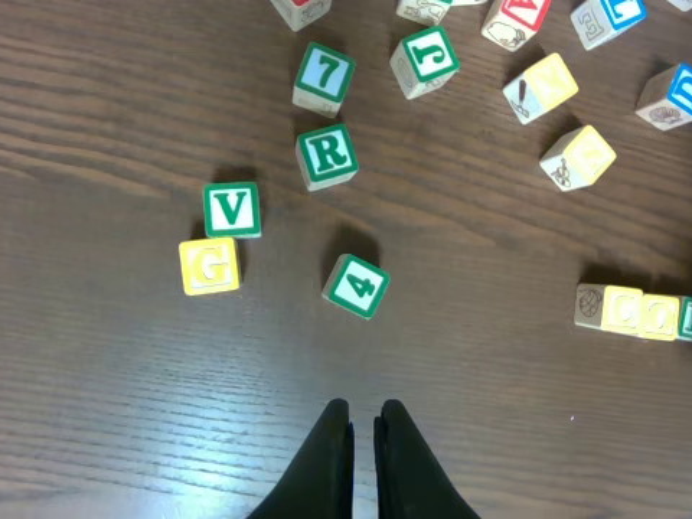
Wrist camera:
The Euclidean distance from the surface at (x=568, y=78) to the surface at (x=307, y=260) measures 21cm.
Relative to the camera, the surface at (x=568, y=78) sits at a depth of 30cm.
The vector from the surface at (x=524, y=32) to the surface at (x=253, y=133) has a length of 19cm.
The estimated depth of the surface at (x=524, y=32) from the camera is 30cm.
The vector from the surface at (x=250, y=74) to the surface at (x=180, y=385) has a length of 20cm.
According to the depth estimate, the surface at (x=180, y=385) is 29cm from the camera.
